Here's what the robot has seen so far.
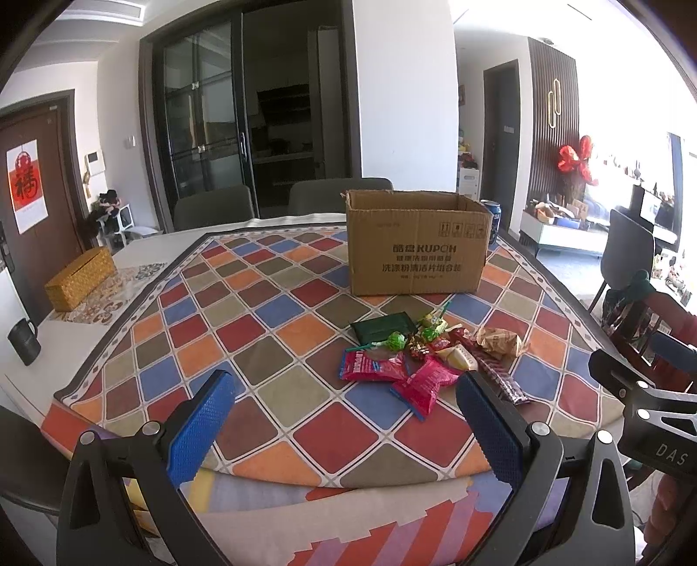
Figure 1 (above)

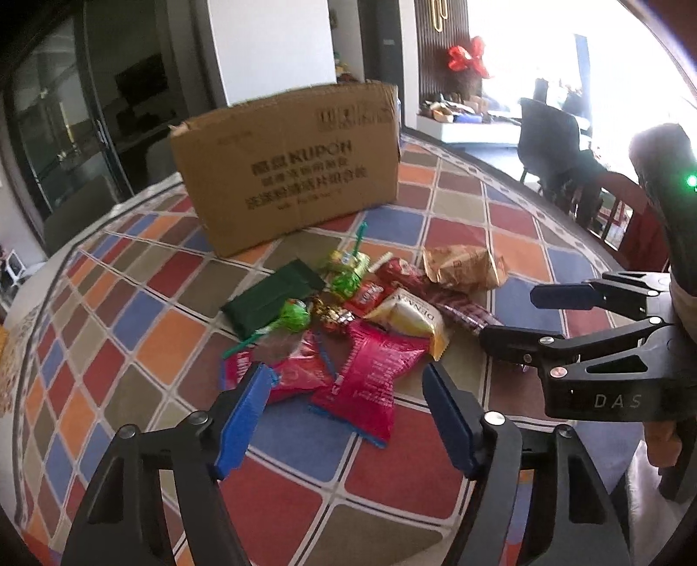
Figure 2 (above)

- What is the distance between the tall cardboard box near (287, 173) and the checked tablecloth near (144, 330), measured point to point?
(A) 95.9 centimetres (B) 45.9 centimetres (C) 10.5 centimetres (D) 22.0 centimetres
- D
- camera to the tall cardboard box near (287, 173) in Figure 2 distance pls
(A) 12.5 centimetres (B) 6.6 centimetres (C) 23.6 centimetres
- C
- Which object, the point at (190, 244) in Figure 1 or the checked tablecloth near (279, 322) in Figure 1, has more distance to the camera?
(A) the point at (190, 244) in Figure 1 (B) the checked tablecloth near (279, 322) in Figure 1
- A
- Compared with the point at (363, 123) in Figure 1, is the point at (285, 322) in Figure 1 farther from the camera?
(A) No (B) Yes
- A
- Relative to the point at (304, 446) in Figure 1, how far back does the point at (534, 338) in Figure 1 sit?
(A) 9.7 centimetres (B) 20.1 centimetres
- A
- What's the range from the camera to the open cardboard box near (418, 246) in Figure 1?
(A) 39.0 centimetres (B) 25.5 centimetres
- A
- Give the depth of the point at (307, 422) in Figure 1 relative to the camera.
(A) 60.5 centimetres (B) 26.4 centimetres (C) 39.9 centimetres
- B
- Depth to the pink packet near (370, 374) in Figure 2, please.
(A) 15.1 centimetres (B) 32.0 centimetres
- A
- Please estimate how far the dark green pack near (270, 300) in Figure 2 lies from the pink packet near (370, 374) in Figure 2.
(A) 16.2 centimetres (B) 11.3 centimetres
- B
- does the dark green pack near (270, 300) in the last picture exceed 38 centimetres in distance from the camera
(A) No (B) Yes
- A
